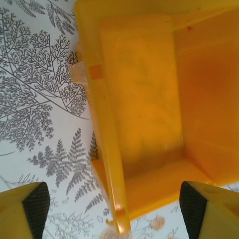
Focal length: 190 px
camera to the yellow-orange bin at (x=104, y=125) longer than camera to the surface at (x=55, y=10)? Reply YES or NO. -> NO
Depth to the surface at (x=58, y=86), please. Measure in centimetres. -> 16.9 centimetres
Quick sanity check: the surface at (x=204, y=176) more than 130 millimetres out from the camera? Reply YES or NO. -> YES
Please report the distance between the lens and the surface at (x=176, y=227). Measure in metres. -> 0.253 metres
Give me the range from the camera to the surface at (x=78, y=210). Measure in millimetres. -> 199 millimetres
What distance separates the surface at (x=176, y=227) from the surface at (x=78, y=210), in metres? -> 0.136 metres
